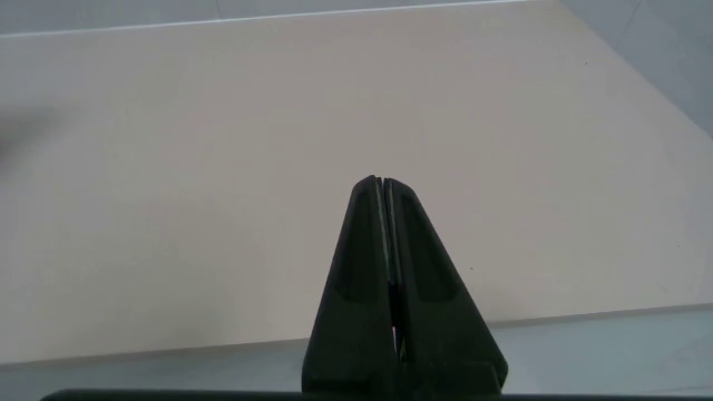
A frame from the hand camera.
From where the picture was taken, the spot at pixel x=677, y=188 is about 374 millimetres away.
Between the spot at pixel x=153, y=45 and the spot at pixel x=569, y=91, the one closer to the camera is the spot at pixel x=569, y=91.
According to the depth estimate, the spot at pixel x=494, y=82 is 517 millimetres from the camera.
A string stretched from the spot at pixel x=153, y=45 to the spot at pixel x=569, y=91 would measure 669 millimetres.
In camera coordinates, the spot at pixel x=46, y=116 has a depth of 498 millimetres.
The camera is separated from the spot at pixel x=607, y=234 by 344 millimetres.
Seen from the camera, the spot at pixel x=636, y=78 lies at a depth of 503 millimetres.
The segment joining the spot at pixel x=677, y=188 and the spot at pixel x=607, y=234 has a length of 108 millimetres.
